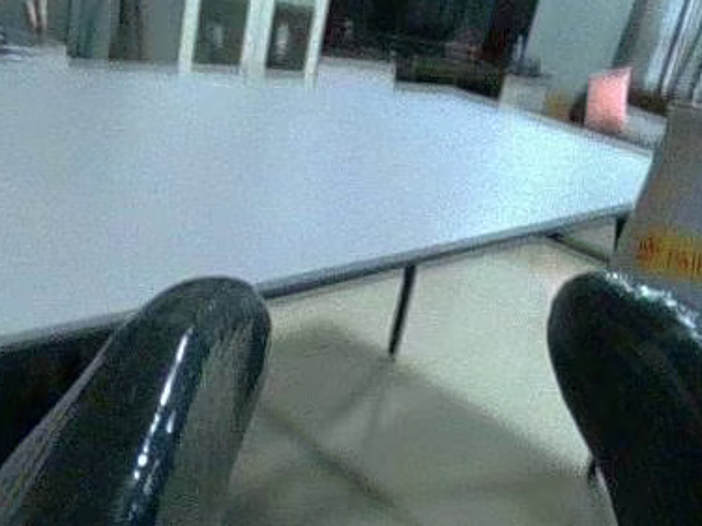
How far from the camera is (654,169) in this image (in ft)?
0.960

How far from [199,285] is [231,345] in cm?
1.0

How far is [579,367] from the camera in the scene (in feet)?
0.311

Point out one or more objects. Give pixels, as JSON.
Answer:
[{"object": "white table", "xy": [87, 199]}]

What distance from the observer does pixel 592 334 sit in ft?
0.299

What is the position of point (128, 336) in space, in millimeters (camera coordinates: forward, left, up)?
(79, 23, -7)

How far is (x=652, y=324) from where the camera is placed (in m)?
0.082

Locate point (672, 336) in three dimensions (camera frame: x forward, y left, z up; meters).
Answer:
(0.079, -0.033, -0.007)

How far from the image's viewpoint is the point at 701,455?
0.068 m

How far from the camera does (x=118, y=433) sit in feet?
0.215

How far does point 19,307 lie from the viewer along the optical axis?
40.9cm

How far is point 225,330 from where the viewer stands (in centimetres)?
8.5
